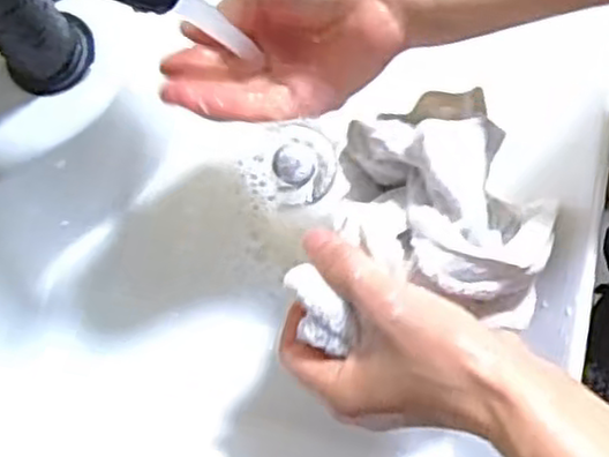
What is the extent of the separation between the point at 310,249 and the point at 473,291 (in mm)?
84

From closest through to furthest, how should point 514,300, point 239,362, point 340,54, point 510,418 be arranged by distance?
1. point 510,418
2. point 340,54
3. point 514,300
4. point 239,362

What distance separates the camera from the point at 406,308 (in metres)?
0.374

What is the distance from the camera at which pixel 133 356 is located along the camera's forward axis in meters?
0.557

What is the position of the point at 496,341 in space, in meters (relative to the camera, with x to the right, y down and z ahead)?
(0.087, 0.051, 0.366)

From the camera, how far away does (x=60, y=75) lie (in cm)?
46.9

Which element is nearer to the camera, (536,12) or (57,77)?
(536,12)

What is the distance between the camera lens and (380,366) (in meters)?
0.380

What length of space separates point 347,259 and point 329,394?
6.6cm

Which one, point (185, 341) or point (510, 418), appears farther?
point (185, 341)

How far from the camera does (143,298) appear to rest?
0.567m

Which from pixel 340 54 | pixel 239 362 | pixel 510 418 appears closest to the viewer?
pixel 510 418

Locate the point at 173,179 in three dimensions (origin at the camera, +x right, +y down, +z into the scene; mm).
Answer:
(-90, -34, 566)

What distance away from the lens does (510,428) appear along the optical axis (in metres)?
0.342

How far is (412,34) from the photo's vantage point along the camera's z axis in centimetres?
38.2

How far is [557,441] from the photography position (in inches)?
13.07

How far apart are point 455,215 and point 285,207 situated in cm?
19.9

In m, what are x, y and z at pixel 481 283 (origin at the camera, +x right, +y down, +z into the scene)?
(0.088, 0.027, 0.401)

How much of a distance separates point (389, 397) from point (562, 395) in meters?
0.077

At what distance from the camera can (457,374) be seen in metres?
0.356

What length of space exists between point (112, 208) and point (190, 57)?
16.8 centimetres

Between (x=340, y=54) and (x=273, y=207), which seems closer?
(x=340, y=54)

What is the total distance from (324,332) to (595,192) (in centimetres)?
17.8
